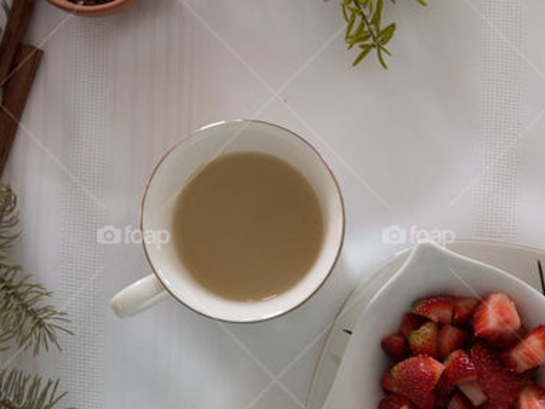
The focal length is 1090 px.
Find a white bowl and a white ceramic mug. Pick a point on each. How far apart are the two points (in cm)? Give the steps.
White bowl: at (371, 364), depth ≈ 49.3 cm
White ceramic mug: at (167, 198), depth ≈ 49.8 cm
Difference in the image plane ≈ 11.9 cm
Depth difference = 49.8 − 49.3 = 0.5 cm
Straight-line distance = √(difference in the image plane² + depth difference²) = √(11.9² + 0.5²) = 11.9 cm
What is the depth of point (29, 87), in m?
0.533
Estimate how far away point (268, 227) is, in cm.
50.5
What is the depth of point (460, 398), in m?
0.491
